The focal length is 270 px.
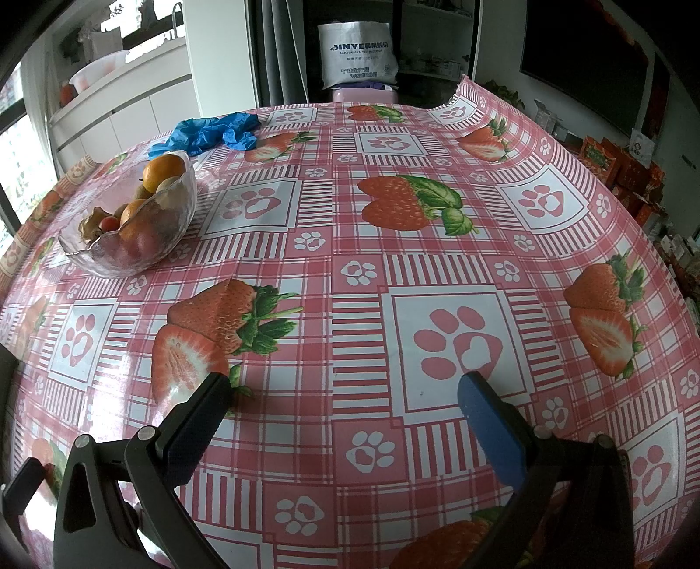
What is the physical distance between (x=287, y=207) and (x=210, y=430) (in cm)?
16.0

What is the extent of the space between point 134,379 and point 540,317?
240 mm

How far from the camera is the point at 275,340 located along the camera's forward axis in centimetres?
12.8

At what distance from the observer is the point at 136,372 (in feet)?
0.375

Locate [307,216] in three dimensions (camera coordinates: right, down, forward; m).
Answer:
(-0.025, -0.058, 0.184)

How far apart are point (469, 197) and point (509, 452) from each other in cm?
20.3

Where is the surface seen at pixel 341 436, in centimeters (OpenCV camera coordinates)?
(-0.1, 5.7, 10.2)

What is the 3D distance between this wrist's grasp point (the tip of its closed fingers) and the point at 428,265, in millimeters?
81

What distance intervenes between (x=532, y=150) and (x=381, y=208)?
19.5 centimetres

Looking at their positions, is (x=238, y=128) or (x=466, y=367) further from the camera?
(x=238, y=128)

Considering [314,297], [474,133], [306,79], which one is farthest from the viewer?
[306,79]

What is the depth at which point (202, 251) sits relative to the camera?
6.57 inches

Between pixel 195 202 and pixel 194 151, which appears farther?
pixel 194 151

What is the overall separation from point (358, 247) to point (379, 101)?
3.602 feet

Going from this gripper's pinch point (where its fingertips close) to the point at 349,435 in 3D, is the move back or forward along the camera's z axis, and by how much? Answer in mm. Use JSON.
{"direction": "back", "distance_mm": 27}

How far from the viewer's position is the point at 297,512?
3.21 inches

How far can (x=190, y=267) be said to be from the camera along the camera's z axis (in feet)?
0.521

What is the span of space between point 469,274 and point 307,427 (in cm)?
12.5

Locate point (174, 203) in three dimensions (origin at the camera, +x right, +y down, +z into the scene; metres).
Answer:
(-0.114, -0.065, 0.148)

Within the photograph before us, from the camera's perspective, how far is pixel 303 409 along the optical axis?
0.108 metres

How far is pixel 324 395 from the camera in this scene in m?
0.112

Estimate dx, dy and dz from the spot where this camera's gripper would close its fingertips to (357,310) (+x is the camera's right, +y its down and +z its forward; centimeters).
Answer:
(0.6, -3.1, 0.9)

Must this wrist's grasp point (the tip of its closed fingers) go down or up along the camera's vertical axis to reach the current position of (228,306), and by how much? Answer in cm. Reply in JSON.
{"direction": "up", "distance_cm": 3.2}

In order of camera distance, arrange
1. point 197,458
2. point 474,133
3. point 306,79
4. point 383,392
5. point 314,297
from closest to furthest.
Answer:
point 197,458, point 383,392, point 314,297, point 474,133, point 306,79

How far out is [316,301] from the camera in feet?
0.463

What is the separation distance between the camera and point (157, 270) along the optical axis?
0.521ft
